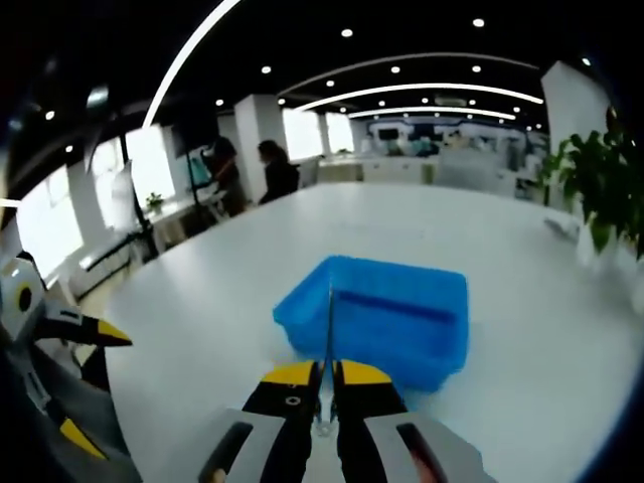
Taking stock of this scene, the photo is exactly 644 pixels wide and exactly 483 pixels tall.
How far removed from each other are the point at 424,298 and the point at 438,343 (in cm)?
5.8

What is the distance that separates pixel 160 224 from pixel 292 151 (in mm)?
3759

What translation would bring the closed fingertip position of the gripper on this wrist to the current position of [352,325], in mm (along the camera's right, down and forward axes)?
(26, 15, 102)

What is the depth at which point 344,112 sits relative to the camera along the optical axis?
489.8 cm

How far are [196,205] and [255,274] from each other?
1.675m

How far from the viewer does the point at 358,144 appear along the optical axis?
5211 millimetres

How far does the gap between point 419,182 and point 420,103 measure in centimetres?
360.1

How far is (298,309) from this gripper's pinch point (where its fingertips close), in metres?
0.101

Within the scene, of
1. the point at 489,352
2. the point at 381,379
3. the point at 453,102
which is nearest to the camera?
the point at 381,379

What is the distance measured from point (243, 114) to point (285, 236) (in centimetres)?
407.9

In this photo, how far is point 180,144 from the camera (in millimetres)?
1386

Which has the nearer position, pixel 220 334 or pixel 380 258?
pixel 220 334

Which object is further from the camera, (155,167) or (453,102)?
(453,102)

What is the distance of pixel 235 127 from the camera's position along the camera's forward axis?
147.37 inches

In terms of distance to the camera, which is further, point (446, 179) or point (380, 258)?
point (446, 179)

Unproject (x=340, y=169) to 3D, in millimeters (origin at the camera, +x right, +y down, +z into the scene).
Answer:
(242, -1367, 3156)

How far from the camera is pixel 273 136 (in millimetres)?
3495

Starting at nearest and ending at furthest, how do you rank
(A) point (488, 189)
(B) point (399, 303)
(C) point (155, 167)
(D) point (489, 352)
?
(D) point (489, 352) → (B) point (399, 303) → (A) point (488, 189) → (C) point (155, 167)

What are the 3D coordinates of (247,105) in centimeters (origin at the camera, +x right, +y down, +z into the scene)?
(-146.3, -283.3, 305.7)

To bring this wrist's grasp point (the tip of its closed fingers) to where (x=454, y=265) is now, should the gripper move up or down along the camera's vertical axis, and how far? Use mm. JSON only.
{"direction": "up", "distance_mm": 48}

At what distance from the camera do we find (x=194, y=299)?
1.024 ft

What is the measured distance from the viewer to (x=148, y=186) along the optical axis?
2852mm

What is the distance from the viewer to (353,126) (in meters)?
4.944

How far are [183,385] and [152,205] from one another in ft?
10.269

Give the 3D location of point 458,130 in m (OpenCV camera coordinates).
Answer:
(3.247, -3.079, 3.773)

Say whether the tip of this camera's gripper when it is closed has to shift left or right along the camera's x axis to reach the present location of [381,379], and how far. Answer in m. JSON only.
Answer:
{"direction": "right", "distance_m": 0.021}

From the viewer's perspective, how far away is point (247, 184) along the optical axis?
3975mm
